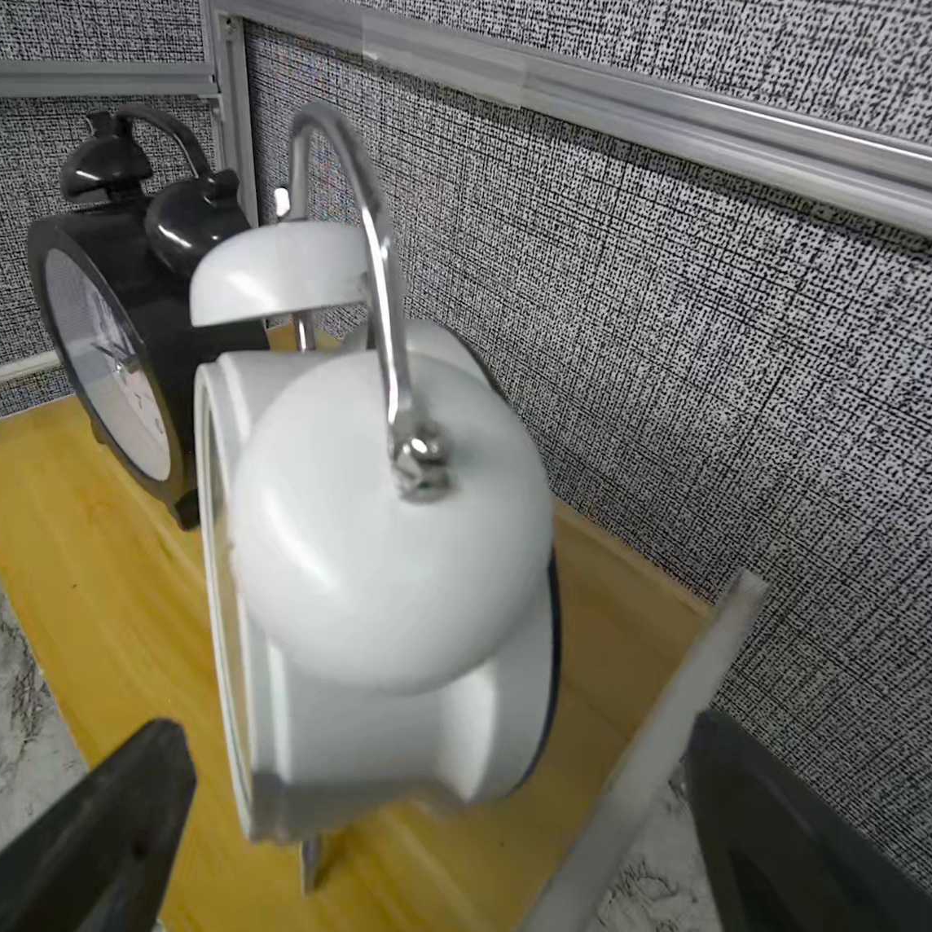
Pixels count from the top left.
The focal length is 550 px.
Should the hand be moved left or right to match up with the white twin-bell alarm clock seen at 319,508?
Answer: left
